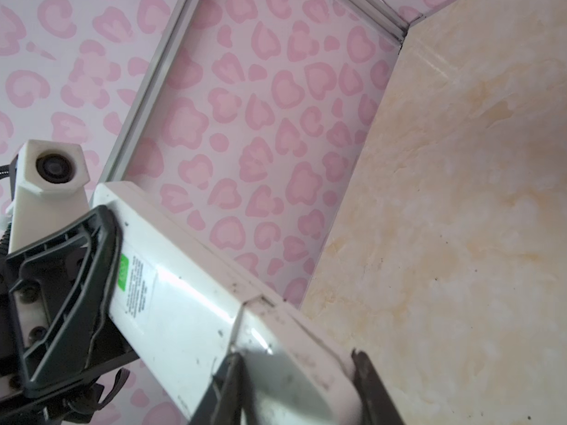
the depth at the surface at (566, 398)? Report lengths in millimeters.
about 221 mm
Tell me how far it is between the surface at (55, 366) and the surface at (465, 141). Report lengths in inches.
about 17.0 in
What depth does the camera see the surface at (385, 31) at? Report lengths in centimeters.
about 65.8 cm
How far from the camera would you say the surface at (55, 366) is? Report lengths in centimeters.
about 14.8 cm
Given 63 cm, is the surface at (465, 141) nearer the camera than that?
yes
